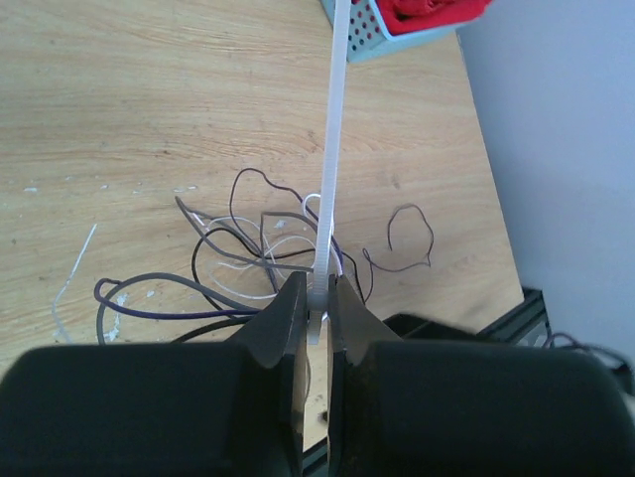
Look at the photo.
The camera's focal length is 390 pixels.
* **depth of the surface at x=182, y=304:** 36.4cm
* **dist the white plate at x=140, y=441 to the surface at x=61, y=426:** no white plate visible
